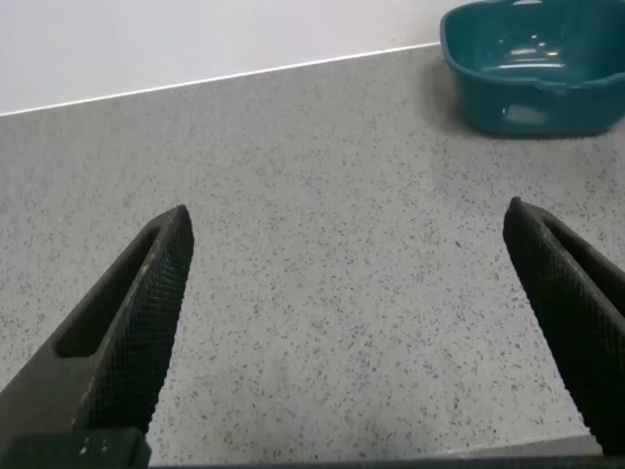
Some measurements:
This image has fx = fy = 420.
<question>What's the depth to the spot at [574, 112]?</question>
<answer>about 0.395m</answer>
<question>What's the as-the-crow-flies distance from the spot at [212, 434] to the spot at [1, 348]?</question>
<answer>about 0.194m</answer>
<question>Where along the depth axis is the spot at [1, 348], counting from the camera?</question>
<answer>about 0.327m</answer>
<question>What's the 3D distance the spot at [81, 411] to the spot at [412, 318]?</question>
<answer>about 0.264m</answer>
<question>Give me the range from the camera to the spot at [212, 434].</question>
<answer>about 0.262m</answer>
